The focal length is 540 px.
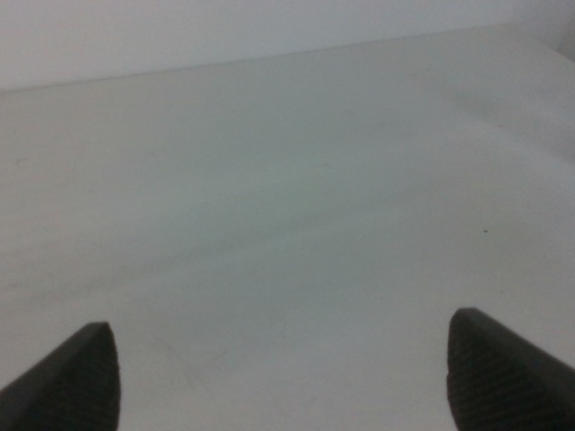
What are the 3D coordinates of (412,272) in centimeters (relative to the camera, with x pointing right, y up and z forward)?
(10.0, -4.6, 43.8)

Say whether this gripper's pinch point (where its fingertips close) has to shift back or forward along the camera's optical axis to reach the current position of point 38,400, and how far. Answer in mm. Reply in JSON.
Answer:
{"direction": "back", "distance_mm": 37}

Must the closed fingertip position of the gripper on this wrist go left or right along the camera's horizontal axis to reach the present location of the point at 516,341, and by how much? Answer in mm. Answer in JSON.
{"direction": "right", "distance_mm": 42}

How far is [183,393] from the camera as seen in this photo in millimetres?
338

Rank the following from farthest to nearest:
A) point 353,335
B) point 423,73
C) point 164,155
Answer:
point 423,73
point 164,155
point 353,335

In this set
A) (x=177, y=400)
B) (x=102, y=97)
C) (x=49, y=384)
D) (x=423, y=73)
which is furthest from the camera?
(x=423, y=73)

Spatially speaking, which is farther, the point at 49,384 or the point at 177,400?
the point at 177,400

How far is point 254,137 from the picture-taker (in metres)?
0.556

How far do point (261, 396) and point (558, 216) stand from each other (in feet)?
1.095

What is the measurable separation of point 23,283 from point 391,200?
0.315 metres

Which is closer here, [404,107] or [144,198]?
[144,198]

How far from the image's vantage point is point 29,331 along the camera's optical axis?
1.174ft

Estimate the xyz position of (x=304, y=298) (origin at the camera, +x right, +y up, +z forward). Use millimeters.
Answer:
(13, -62, 406)

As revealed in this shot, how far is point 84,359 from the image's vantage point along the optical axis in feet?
0.320

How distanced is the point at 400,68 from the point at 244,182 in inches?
12.45

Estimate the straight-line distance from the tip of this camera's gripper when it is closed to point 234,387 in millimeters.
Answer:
241

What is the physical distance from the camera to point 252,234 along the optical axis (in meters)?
0.451

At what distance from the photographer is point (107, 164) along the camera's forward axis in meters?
0.496

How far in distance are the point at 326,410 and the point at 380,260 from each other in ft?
0.472

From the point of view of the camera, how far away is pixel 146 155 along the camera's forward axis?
1.683 ft

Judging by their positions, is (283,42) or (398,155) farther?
(283,42)

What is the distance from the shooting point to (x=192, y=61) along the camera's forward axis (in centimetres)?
63.2

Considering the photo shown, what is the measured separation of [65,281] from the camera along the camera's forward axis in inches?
15.42

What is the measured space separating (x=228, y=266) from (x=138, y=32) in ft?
1.010

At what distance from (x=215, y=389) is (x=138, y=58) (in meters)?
0.403

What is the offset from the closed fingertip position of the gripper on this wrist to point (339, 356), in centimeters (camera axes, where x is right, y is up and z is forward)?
(3.5, -6.5, 25.2)

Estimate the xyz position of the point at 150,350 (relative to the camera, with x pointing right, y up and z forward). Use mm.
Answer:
(-91, -89, 358)
